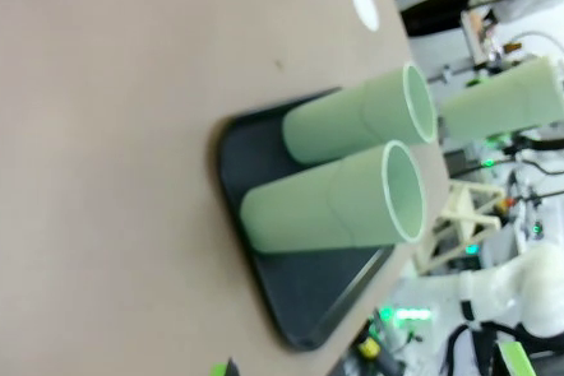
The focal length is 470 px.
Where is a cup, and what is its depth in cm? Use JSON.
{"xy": [355, 119], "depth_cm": 47.6}
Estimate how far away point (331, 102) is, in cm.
49.9
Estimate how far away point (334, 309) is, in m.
0.553
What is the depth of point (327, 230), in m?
0.393
